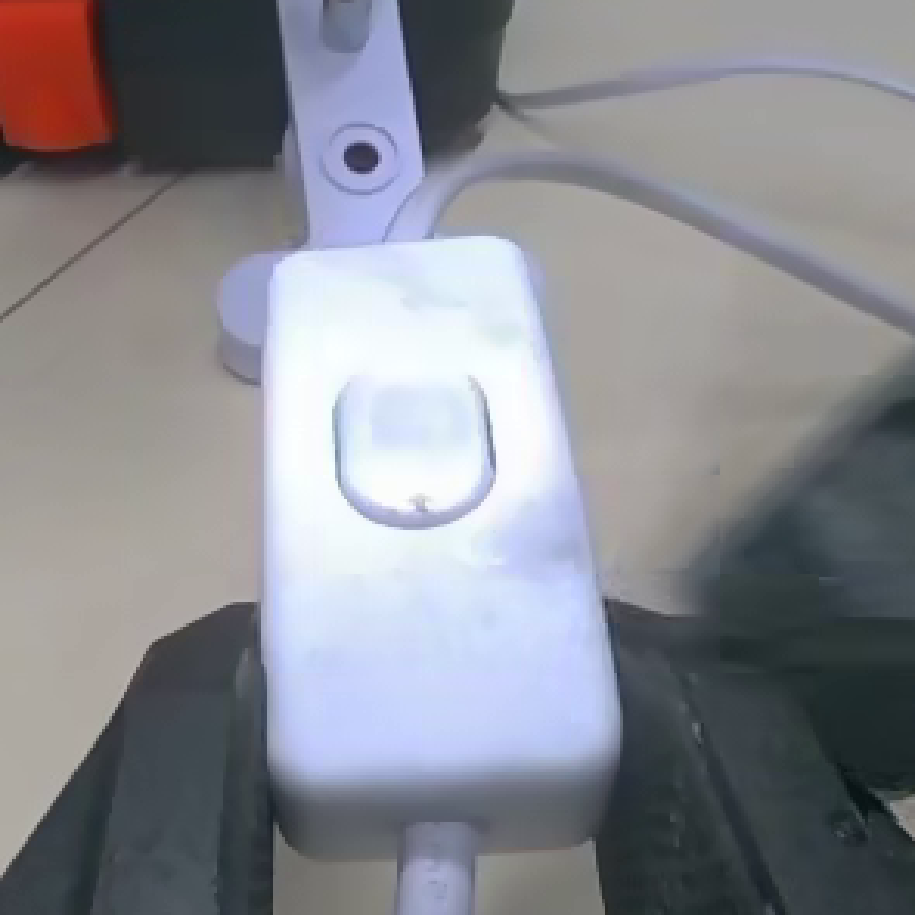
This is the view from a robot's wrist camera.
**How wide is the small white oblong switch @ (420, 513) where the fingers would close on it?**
0.9 inches, roughly.

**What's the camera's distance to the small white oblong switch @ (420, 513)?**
Its depth is about 3.4 inches.

